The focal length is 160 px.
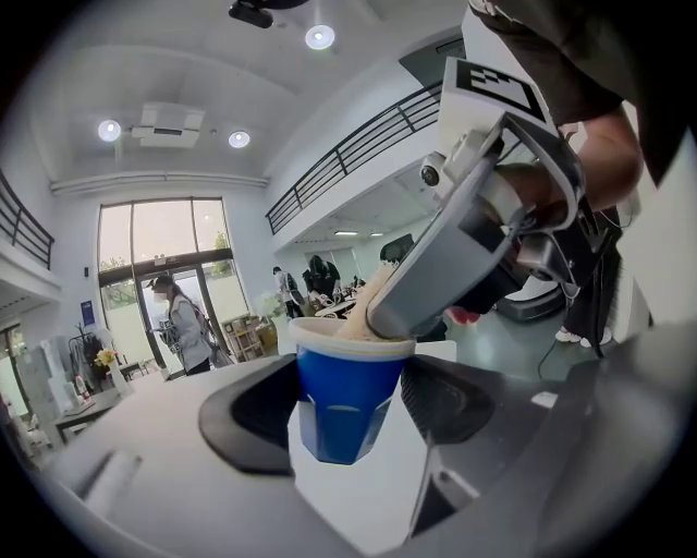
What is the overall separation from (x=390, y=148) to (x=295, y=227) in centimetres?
284.1

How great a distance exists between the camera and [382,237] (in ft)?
21.782

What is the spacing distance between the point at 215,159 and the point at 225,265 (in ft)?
10.345

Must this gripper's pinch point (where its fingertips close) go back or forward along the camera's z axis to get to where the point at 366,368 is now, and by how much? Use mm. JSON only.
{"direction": "back", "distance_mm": 23}

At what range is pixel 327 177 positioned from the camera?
3.408 meters

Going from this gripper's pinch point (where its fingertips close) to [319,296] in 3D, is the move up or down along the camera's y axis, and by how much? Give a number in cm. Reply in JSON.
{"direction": "down", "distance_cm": 22.8}

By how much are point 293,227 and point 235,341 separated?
301.3 centimetres

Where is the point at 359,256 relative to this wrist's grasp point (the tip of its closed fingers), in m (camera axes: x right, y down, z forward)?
(0.570, -0.928, 7.122)

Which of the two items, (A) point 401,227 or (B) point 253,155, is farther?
(A) point 401,227

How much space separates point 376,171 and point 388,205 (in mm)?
1765

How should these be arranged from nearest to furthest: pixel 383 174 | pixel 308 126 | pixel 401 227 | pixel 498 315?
pixel 498 315, pixel 383 174, pixel 308 126, pixel 401 227

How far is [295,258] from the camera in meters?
5.381

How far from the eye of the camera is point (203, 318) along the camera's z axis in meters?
1.263

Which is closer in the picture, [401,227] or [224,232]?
[224,232]

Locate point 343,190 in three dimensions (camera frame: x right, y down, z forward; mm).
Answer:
(-66, -1739, 3092)

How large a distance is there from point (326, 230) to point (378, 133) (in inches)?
123.22

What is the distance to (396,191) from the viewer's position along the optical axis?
3563 millimetres

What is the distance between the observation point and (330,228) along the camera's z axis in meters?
5.037

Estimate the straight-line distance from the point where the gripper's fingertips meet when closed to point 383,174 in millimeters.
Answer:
3161

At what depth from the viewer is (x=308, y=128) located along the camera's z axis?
10.899ft

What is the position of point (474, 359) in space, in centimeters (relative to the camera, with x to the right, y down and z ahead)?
(119.7, 78.0, 122.2)

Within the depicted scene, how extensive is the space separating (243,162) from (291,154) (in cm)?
176.7

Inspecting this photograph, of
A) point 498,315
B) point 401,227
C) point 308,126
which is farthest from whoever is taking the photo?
point 401,227

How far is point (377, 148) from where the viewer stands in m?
2.680

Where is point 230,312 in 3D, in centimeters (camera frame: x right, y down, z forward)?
(-298.5, 92.3, 365.6)

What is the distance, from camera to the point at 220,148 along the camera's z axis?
3241mm

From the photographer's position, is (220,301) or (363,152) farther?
(220,301)
